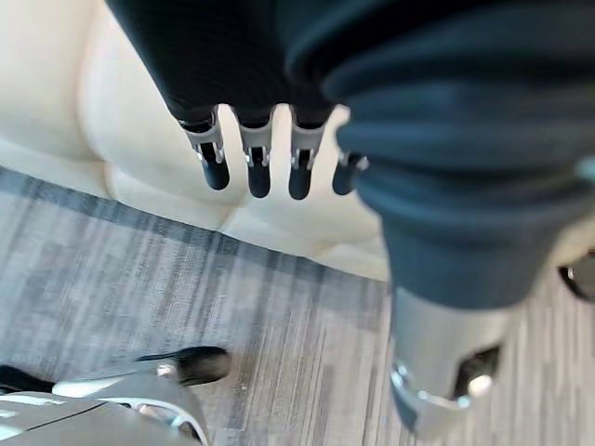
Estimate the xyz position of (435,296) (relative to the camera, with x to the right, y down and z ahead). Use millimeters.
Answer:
(29, 12, 63)

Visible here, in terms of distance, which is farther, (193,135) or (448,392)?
(193,135)

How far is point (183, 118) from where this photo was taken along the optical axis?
4.18 inches

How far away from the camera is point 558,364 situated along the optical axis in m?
0.998

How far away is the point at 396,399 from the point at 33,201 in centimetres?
73.9

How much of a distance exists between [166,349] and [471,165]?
678 mm

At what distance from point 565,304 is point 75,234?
150.8cm

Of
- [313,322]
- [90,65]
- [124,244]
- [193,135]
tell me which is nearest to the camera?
[193,135]

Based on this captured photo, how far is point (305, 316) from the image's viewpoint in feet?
2.323

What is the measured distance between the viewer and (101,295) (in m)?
0.577

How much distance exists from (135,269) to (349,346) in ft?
1.732

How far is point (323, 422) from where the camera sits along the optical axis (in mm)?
692

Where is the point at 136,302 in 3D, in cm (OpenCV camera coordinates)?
(-34.2, 12.8, 59.4)

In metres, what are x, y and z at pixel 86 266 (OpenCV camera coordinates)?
(-0.430, 0.052, 0.576)

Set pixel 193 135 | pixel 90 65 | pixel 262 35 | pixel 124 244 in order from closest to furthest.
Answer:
pixel 262 35, pixel 193 135, pixel 90 65, pixel 124 244

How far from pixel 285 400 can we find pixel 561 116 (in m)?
0.741

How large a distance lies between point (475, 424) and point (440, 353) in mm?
1044

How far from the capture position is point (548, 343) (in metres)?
0.993

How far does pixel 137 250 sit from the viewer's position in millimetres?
607

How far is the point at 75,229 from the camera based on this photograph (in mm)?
578

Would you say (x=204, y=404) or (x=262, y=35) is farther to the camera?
(x=204, y=404)

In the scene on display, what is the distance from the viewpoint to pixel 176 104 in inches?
3.45

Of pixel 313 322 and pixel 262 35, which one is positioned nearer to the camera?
pixel 262 35
